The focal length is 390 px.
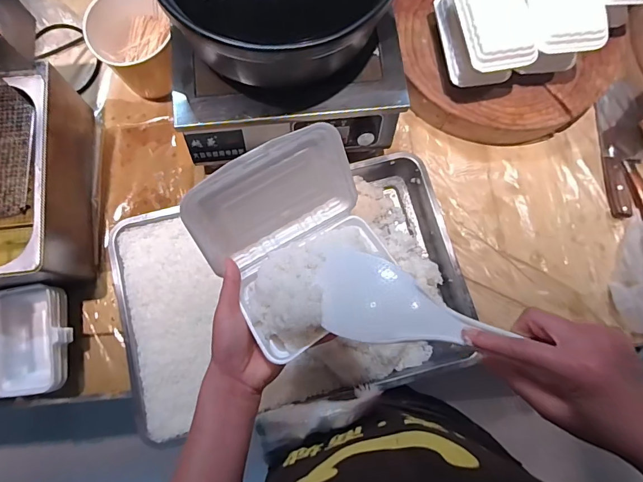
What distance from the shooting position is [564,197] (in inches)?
31.60

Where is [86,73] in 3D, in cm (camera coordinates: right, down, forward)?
(-47.6, -34.0, 76.0)

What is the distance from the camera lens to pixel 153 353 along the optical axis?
2.131 feet

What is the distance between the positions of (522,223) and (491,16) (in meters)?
0.367

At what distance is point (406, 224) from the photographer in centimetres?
75.9

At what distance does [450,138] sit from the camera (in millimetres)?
804

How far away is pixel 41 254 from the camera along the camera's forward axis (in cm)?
54.6

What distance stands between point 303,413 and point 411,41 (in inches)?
26.76

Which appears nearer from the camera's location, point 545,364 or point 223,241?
point 545,364

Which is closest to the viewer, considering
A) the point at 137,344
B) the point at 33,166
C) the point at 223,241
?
the point at 223,241

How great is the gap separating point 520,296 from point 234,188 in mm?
581

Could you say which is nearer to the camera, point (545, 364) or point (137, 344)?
point (545, 364)

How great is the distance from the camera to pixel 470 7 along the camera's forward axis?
657 mm

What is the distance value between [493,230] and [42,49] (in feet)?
3.150

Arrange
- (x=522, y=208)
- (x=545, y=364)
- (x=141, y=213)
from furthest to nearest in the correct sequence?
1. (x=522, y=208)
2. (x=141, y=213)
3. (x=545, y=364)

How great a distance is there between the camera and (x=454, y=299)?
710mm

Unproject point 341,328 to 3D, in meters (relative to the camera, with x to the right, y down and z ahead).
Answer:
(0.018, 0.088, 0.400)

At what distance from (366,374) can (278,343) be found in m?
0.297

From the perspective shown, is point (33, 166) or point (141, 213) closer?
point (33, 166)

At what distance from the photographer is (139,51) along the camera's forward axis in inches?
29.35

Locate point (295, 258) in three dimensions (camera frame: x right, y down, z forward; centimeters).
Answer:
(-3.0, 1.9, 43.6)

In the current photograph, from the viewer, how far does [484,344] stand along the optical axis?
35.7 cm

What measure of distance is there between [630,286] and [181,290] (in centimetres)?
79.4
